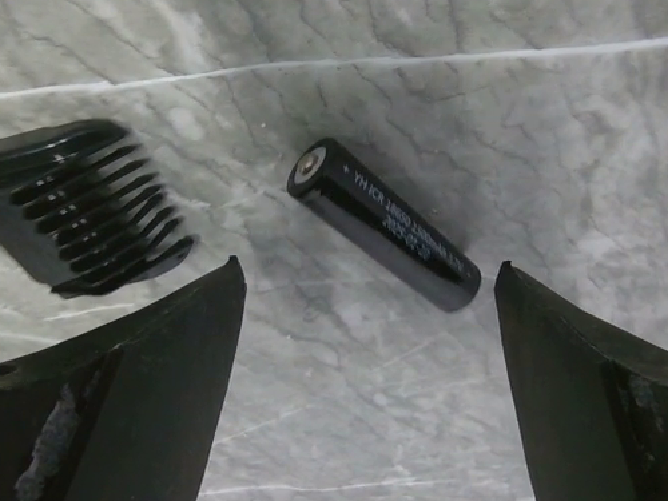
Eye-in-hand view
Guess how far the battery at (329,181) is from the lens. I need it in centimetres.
12.8 centimetres

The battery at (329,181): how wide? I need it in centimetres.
1.7 centimetres

